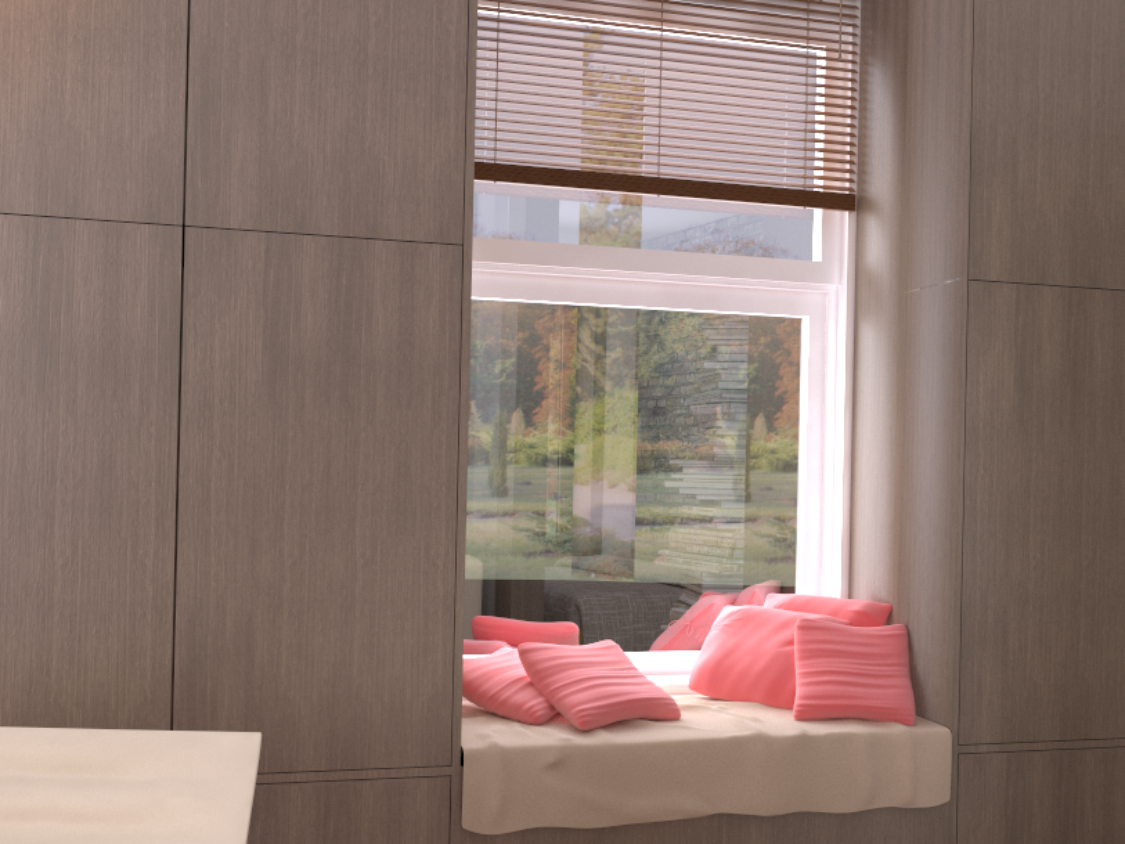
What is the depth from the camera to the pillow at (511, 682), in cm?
359.0
